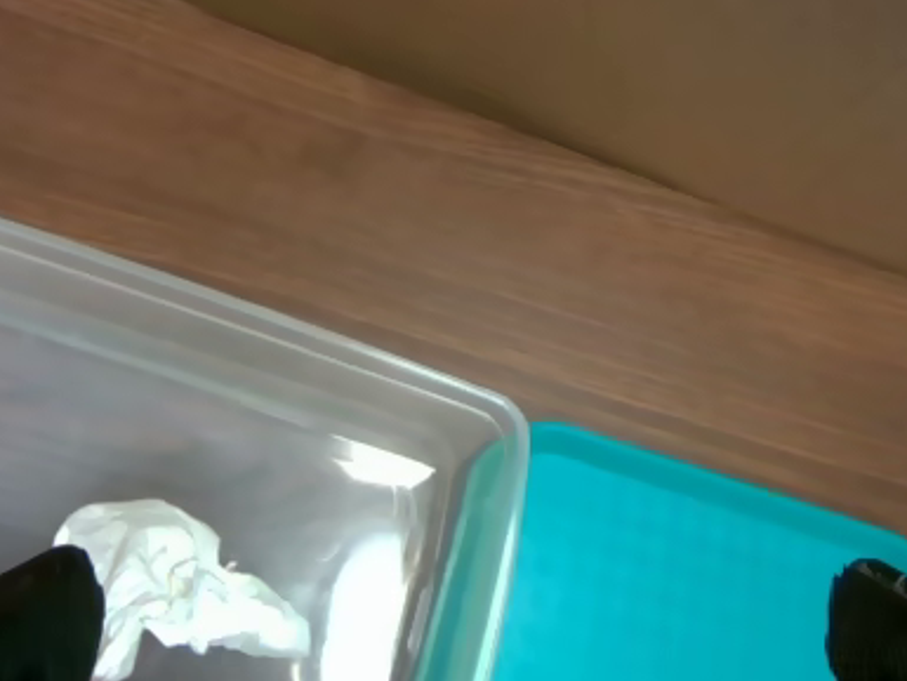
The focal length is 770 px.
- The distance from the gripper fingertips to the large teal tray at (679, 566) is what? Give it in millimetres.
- 366mm
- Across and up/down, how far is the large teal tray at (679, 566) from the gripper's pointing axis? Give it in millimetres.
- 118mm to the right / 239mm down
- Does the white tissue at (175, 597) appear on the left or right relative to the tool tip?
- left
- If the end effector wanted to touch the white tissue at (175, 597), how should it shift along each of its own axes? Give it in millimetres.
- 120mm to the left / 168mm down / 160mm forward
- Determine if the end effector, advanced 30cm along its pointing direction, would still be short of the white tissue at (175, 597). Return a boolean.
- false
